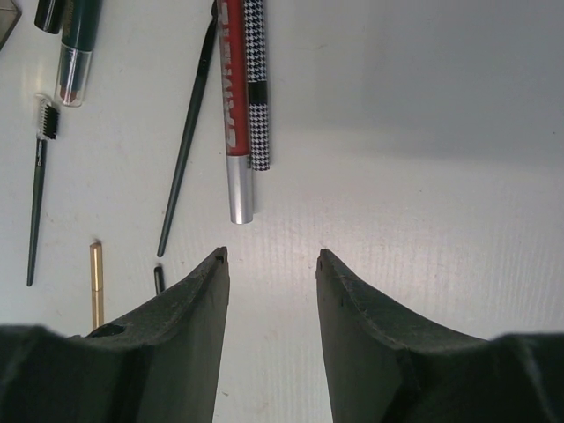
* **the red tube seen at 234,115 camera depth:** 194 mm
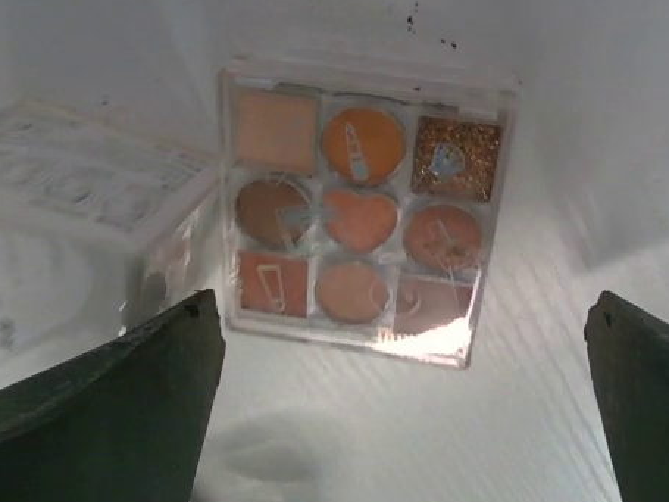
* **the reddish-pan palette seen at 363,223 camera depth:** 153 mm
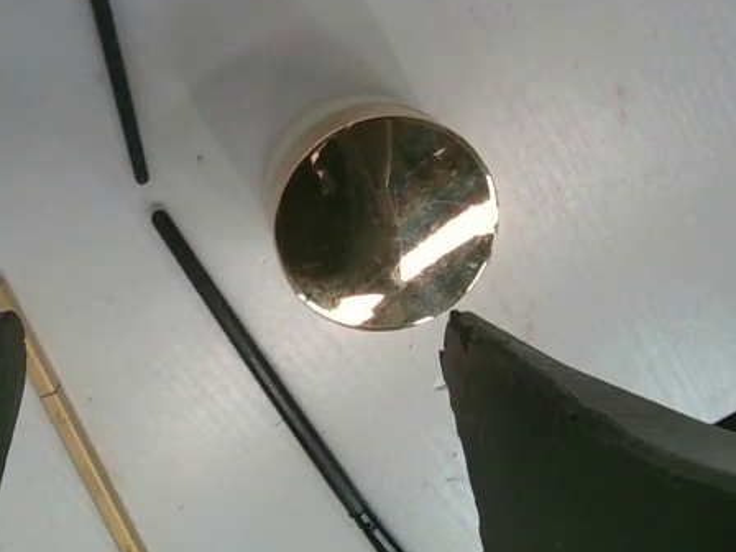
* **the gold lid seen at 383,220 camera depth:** 173 mm
